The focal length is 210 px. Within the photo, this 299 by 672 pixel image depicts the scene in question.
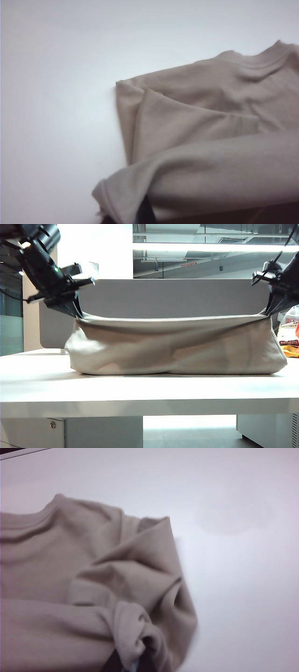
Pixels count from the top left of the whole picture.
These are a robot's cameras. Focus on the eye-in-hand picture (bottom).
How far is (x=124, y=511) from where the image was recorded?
0.311m

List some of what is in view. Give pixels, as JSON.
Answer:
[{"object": "wad", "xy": [130, 630]}]

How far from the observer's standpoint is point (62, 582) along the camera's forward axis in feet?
0.943

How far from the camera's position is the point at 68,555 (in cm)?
30.6

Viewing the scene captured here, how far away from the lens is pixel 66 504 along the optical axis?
0.326 meters

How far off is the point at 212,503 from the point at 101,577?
0.172 m

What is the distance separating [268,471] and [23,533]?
360 millimetres

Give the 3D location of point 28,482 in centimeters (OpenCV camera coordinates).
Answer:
(-22.8, -14.2, 39.2)

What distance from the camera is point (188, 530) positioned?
27.8 cm

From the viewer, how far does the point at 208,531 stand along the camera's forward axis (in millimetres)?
270

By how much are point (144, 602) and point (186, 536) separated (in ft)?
0.343

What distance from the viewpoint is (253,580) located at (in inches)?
9.35

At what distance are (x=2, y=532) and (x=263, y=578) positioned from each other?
37.7 centimetres

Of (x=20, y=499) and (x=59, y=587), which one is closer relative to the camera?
(x=59, y=587)

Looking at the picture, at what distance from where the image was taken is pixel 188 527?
27.9cm

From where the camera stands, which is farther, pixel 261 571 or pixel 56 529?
pixel 56 529

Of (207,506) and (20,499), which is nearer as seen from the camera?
(207,506)

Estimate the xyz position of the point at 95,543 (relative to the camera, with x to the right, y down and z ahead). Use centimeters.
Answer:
(-7.9, -2.2, 29.5)
